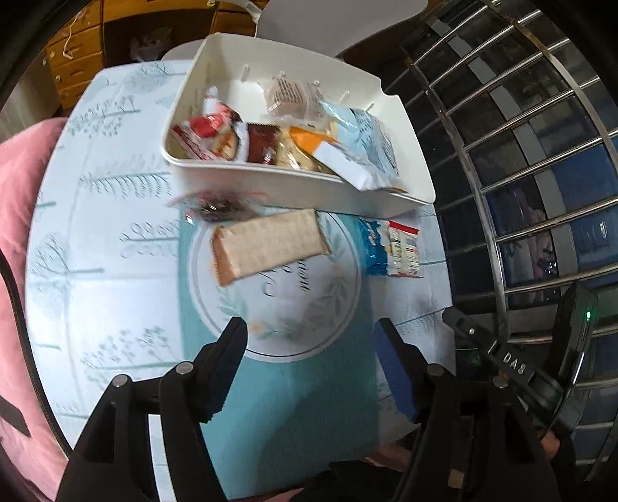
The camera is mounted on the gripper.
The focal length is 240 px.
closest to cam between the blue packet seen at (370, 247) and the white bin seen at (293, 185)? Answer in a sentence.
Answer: Looking at the blue packet seen at (370, 247) and the white bin seen at (293, 185), the camera sits closer to the white bin.
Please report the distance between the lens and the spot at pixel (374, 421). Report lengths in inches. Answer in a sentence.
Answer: From where the picture was taken, the spot at pixel (374, 421) is about 10.4 inches away.
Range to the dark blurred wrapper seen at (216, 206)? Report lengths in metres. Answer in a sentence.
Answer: Along the camera's viewing axis, the dark blurred wrapper seen at (216, 206) is 0.218 metres out.
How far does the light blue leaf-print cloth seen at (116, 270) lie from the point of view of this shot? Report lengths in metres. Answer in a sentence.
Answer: Measured from the camera, the light blue leaf-print cloth seen at (116, 270) is 0.185 metres away.
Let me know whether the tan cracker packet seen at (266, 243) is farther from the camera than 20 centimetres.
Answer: Yes.
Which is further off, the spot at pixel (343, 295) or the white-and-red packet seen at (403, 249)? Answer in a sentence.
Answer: Ranking the spot at pixel (343, 295) and the white-and-red packet seen at (403, 249) by depth, the farther comes out as the white-and-red packet seen at (403, 249).
